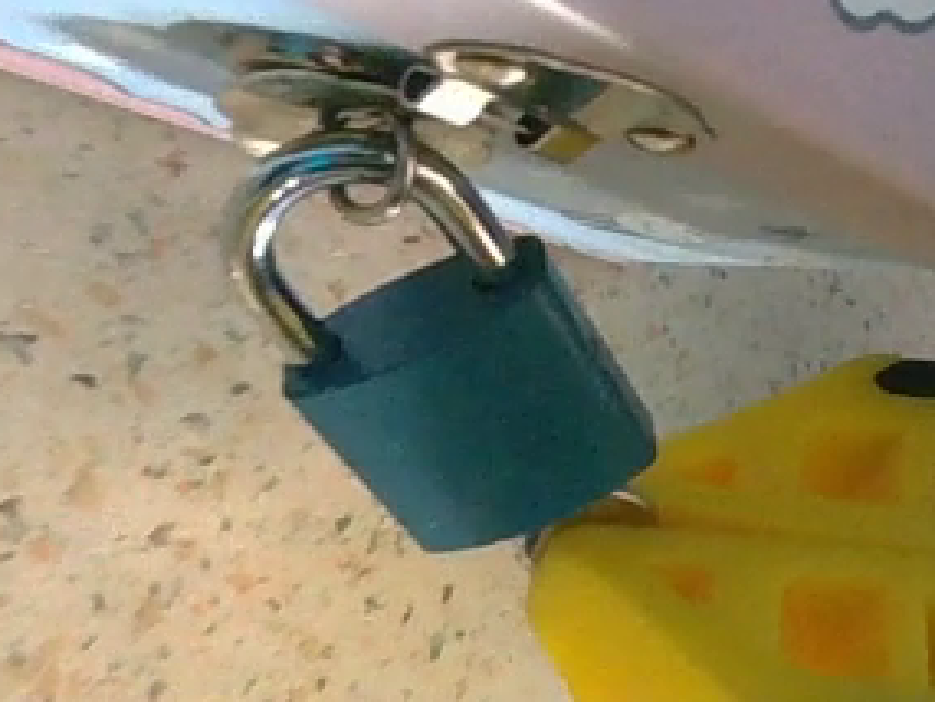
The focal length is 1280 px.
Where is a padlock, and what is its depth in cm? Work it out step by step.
Position in the image: (464, 388)
Edge pixels: (302, 413), (545, 256)
Size in the image = √((545 - 302)² + (413 - 256)²) = 289 px
Physical size ≈ 2.4 cm
Depth = focal length × physical size / size in the image = 1280 × 2.4 / 289 = 10.6 cm
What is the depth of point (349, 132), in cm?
9.3
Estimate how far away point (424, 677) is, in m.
0.164
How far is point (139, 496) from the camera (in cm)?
13.3
